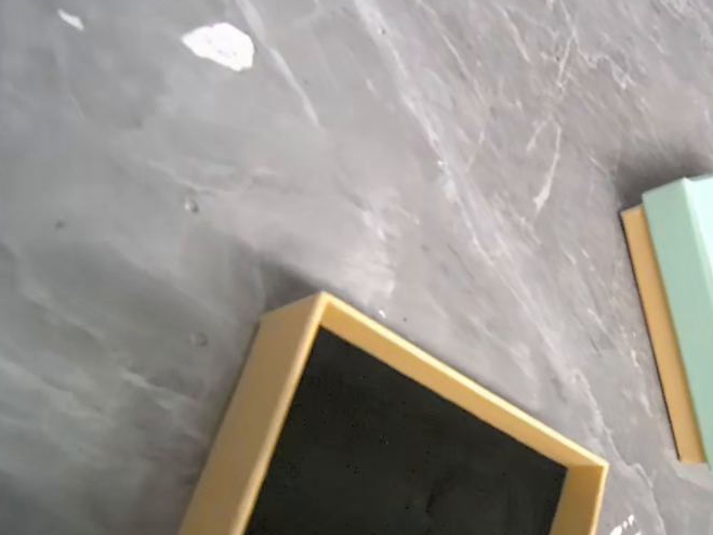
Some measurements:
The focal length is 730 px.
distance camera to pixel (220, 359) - 14.1 centimeters
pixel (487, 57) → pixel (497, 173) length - 2.9 centimeters
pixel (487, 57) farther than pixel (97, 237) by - 5.6 centimeters
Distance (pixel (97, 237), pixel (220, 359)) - 2.7 centimeters
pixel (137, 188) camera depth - 14.0 centimeters
